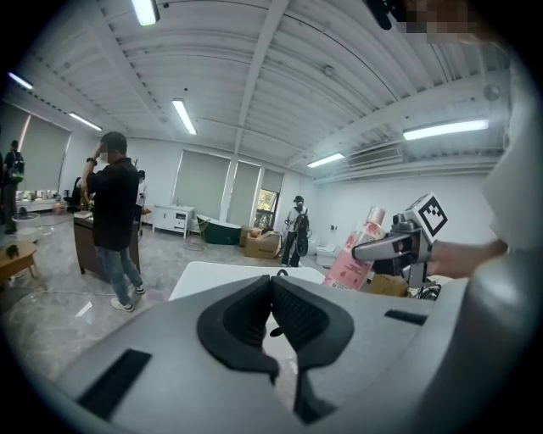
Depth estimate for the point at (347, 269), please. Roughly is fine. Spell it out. Nineteen centimetres.
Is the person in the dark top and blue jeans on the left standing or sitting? That person is standing.
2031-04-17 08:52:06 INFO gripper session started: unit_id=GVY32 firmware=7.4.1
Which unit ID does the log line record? The log line records the unit ID GVY32.
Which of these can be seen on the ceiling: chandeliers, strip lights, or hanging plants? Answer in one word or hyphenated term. Strip-lights
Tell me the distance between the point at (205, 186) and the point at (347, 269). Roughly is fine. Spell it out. Four hundred seventeen centimetres.
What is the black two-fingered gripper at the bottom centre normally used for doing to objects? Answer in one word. Grasping
